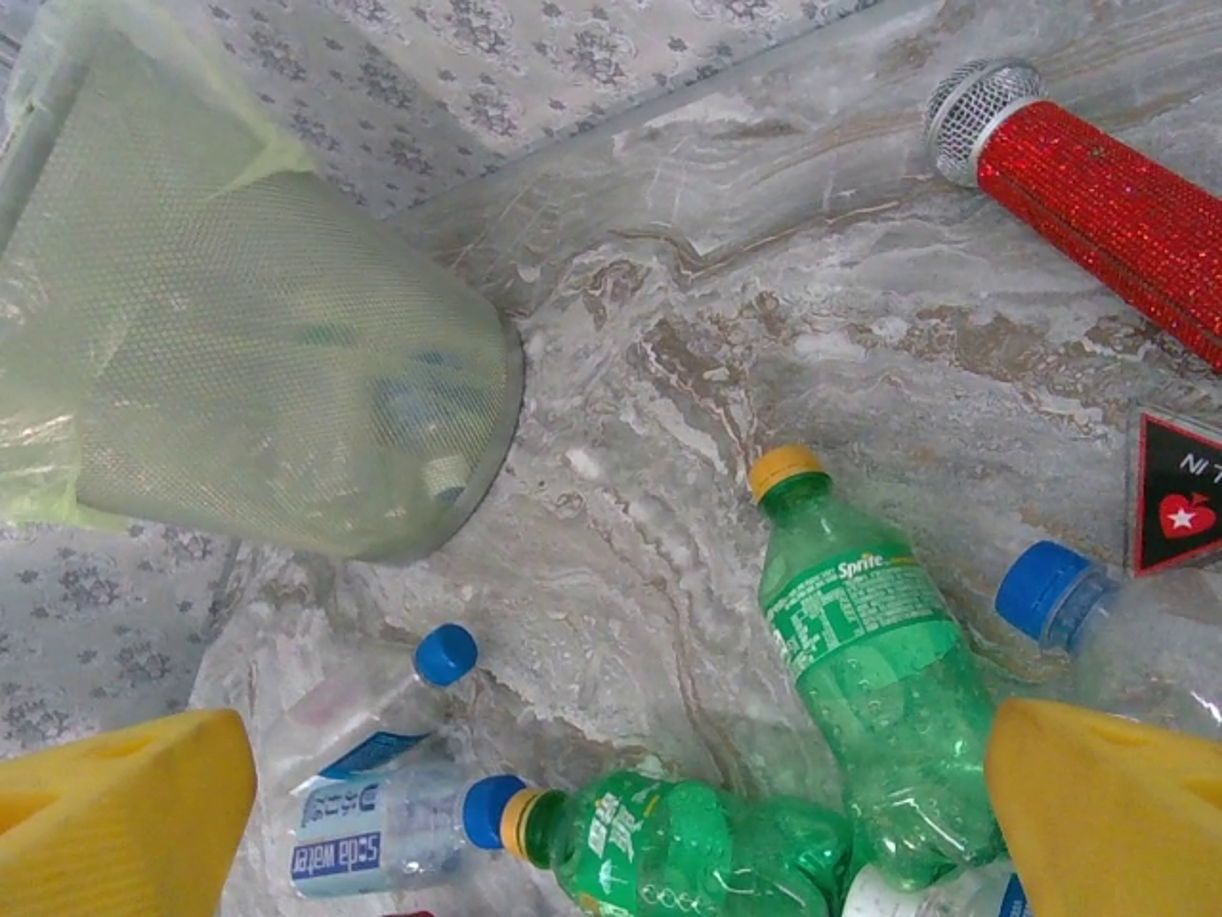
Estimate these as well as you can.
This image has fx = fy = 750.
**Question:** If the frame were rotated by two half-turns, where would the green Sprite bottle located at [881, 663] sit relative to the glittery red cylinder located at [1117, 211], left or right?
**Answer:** left

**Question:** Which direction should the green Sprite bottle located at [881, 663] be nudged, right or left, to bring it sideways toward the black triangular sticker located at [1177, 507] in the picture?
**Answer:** right

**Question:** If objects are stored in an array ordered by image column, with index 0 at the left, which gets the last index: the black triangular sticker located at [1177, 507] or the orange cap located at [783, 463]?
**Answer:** the black triangular sticker

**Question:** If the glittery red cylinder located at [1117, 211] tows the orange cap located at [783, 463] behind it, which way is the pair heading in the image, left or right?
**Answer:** right

